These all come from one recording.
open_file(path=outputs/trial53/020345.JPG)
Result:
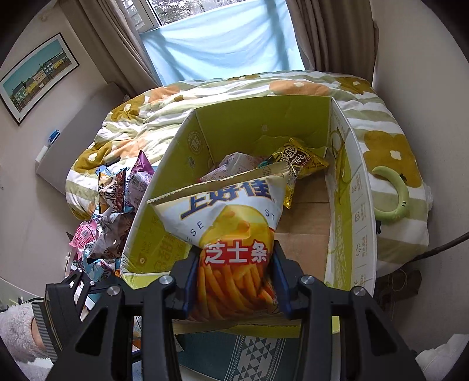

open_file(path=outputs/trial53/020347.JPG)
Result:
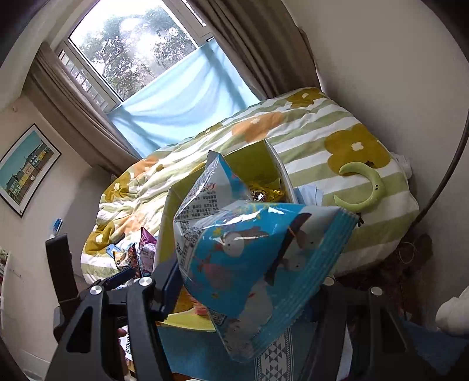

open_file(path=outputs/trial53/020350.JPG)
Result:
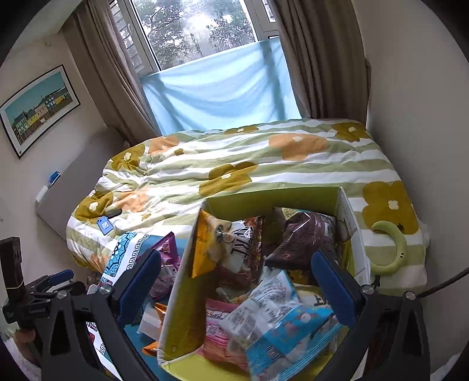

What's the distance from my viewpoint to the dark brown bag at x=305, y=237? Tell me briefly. Approximately 22.5 cm.
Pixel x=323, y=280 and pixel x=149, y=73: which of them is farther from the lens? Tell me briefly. Pixel x=149, y=73, I'd say.
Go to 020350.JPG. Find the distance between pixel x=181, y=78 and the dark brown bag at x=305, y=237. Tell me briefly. Estimated: 146.9 cm.
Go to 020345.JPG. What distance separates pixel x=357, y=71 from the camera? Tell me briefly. Around 74.1 cm.
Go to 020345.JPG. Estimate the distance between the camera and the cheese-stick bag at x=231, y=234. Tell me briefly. I'd say 9.8 cm.
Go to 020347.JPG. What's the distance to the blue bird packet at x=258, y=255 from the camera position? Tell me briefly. Looks like 6.9 cm.
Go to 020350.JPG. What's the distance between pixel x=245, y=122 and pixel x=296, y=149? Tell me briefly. Looks like 70.5 cm.
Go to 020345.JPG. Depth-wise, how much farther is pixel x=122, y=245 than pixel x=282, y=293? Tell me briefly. Something like 14.9 cm.
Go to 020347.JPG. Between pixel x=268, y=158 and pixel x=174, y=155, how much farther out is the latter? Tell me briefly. 80.8 cm more distance.
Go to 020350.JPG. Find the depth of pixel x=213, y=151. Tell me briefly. I'd say 99.1 cm.
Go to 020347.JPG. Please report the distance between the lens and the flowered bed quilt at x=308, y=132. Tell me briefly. About 71.3 cm.
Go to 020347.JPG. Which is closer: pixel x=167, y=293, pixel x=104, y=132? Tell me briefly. That's pixel x=167, y=293.
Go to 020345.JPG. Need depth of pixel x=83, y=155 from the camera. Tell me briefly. It's roughly 86.7 cm from the lens.
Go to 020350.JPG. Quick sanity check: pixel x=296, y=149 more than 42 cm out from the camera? Yes
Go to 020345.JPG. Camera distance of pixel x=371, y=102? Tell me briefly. The depth is 55.8 cm.
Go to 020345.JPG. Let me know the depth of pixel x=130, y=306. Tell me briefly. 6.1 cm or so.
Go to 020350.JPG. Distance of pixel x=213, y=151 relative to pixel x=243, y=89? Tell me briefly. I'd say 60.7 cm.
